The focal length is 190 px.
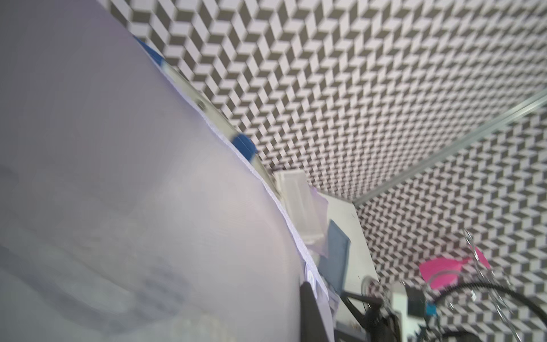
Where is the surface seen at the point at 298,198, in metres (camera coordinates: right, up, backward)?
(0.049, -0.063, -0.619)

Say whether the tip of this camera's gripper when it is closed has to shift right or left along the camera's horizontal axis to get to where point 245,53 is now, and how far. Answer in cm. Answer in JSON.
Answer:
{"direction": "left", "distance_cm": 7.5}

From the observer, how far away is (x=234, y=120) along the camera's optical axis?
0.49 meters

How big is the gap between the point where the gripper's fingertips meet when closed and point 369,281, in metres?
0.74

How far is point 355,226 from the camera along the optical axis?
848mm

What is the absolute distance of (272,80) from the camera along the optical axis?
0.43m

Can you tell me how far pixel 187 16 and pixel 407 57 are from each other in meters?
0.46

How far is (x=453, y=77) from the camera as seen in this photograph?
50.0 centimetres

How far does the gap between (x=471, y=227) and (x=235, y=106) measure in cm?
82.5

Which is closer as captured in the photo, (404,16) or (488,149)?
(404,16)

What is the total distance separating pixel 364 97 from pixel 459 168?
49.2cm

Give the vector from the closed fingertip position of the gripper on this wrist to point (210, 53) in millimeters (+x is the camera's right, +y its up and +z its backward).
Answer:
(-140, 273, -269)

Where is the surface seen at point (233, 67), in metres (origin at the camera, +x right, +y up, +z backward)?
(-0.103, 0.212, -0.393)

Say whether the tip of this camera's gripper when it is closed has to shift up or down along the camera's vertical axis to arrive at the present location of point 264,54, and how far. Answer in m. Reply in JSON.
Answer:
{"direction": "up", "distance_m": 0.283}

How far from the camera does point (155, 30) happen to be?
1.060 ft

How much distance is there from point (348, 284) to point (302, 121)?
509 mm

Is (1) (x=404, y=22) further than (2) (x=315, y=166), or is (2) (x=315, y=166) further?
(2) (x=315, y=166)

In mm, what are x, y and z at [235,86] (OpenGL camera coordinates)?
(-107, 190, -425)

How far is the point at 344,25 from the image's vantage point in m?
0.37

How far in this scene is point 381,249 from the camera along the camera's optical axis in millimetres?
807

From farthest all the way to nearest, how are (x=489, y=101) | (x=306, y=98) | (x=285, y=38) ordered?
1. (x=489, y=101)
2. (x=306, y=98)
3. (x=285, y=38)

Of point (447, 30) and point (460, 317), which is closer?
point (447, 30)

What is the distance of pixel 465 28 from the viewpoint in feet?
1.34

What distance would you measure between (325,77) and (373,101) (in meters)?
0.17

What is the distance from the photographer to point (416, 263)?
28.43 inches

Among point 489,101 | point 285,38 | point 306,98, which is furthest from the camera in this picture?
point 489,101

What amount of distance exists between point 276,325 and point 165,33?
0.43 meters
